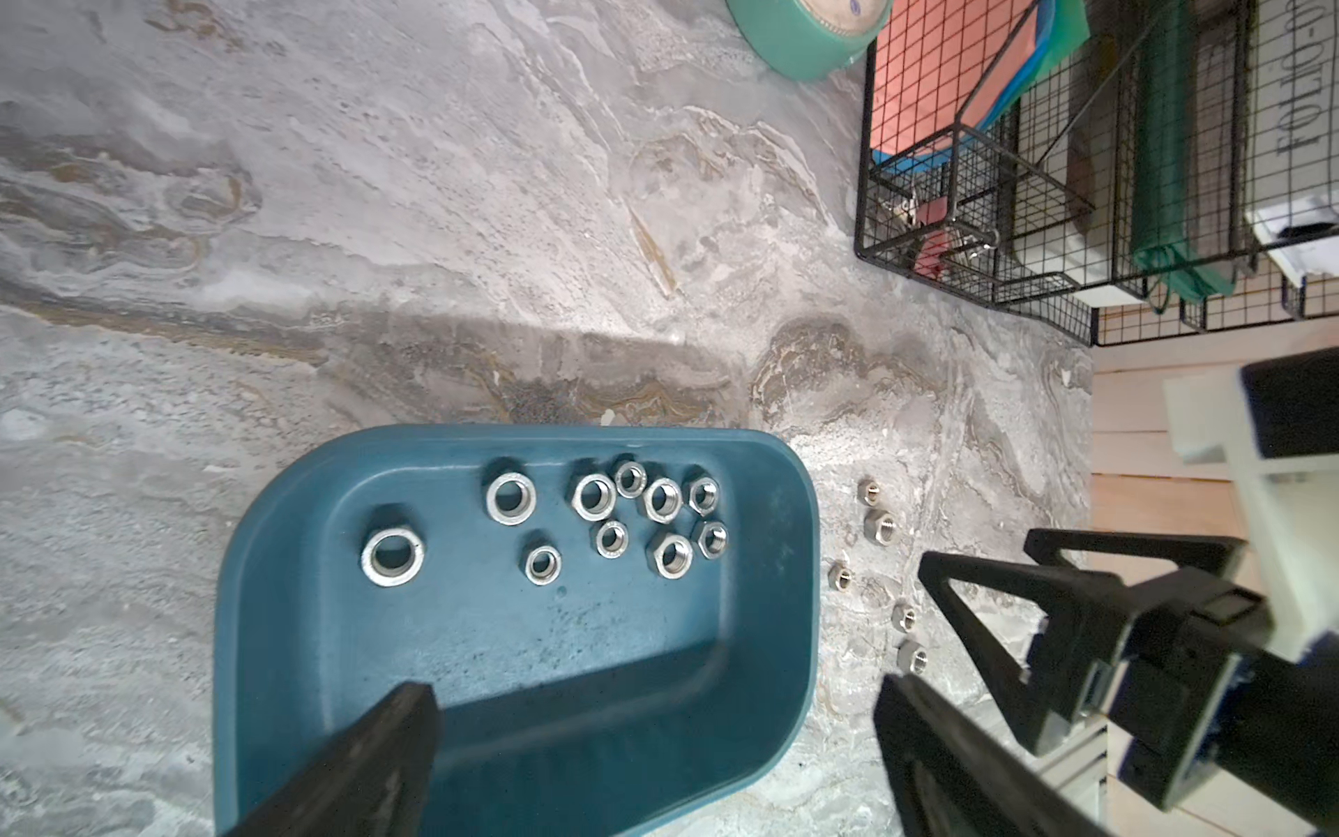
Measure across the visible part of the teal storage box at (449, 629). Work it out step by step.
Real size ≈ 24.6 cm
Opposite edges: (215, 627), (816, 633)
Apparent size = √((816 − 215)² + (633 − 627)²) = 601 px
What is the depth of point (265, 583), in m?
0.154
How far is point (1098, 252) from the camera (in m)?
0.400
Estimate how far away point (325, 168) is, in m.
0.198
